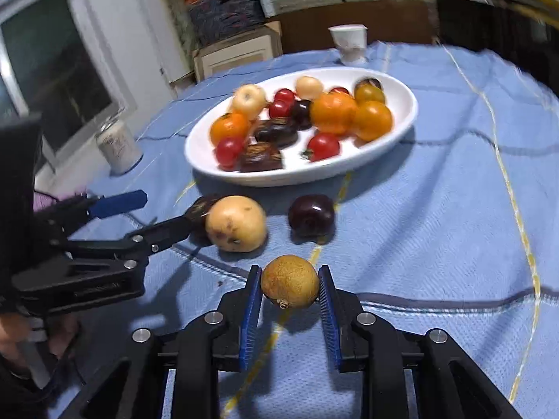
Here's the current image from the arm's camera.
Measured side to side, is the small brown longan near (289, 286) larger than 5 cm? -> no
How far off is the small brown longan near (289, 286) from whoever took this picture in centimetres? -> 10.3 cm
